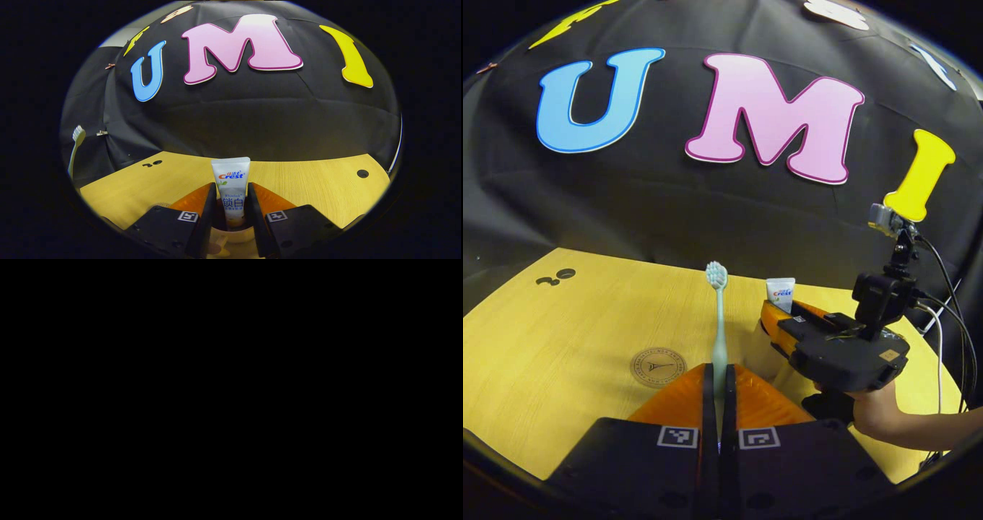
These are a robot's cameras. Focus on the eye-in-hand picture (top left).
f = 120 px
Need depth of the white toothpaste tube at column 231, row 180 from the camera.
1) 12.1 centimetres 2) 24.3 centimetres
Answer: 1)
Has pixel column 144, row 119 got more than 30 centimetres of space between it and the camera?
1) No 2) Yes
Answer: 2)
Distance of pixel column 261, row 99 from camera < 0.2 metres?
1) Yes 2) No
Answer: 2)
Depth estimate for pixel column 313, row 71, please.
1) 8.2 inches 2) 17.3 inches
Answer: 1)
